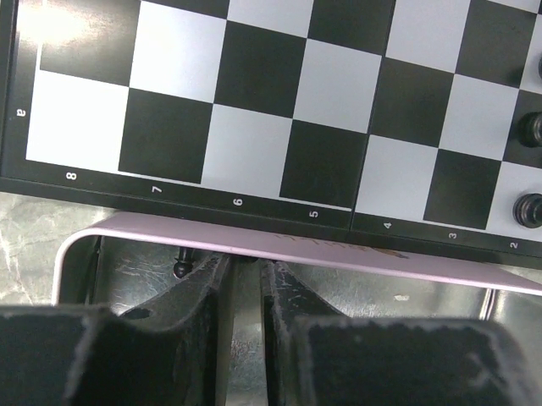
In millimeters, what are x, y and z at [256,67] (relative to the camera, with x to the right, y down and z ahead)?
(-6, -52, 141)

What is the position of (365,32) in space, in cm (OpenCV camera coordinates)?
(3.8, -6.8, 14.6)

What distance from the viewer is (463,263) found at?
0.158 meters

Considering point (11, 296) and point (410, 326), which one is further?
point (11, 296)

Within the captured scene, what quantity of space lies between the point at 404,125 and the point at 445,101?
21 millimetres

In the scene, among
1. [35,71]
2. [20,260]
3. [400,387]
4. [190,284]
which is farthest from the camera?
[20,260]

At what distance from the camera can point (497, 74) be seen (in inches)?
6.20

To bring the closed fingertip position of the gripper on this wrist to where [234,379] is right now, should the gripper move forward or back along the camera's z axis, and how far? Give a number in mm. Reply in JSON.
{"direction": "forward", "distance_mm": 19}

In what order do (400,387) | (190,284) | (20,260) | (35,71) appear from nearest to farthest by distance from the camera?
(400,387) → (190,284) → (35,71) → (20,260)

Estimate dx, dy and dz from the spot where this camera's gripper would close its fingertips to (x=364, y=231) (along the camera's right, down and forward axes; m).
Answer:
(0.049, -0.006, 0.007)

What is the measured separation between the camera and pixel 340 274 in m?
0.170

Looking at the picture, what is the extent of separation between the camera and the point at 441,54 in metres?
0.152

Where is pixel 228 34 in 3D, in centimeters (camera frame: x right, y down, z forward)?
(-1.6, -6.4, 13.8)

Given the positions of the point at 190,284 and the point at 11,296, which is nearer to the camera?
the point at 190,284

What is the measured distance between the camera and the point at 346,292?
0.565ft

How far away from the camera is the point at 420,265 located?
139 mm

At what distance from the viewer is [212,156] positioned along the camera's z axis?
0.142 metres

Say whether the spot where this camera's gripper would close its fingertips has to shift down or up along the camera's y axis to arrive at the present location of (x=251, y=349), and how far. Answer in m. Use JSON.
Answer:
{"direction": "down", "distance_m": 0.049}

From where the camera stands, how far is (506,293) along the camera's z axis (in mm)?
183

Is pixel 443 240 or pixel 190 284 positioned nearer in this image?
pixel 190 284

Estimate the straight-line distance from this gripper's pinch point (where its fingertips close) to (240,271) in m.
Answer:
0.018

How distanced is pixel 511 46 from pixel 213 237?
5.86 inches

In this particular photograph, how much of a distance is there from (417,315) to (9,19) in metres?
0.210

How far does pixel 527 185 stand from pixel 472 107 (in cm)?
4.5

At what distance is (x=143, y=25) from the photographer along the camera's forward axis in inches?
5.24

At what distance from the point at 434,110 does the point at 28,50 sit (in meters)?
0.159

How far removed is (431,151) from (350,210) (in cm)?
4.3
